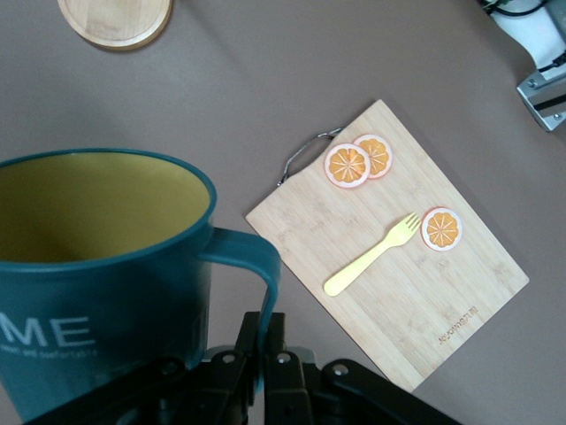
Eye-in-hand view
Question: Drag the cutting board at (421, 300) horizontally toward the nearest side edge of the frame. Which of its sides is at the front, right or left?
Answer: right

Question: After a vertical flip (top swapped with bottom), which half of the image would the part of the cutting board at (421, 300) be in, left or right?
Answer: right

